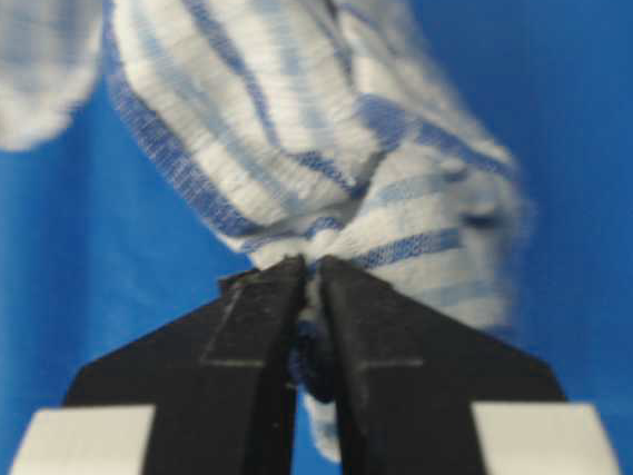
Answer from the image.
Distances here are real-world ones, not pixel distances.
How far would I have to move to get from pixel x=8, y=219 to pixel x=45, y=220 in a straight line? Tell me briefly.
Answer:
Roughly 0.5in in a straight line.
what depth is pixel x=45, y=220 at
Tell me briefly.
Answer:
Looks like 9.5in.
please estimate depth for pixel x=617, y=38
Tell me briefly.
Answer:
Depth: 9.8in.
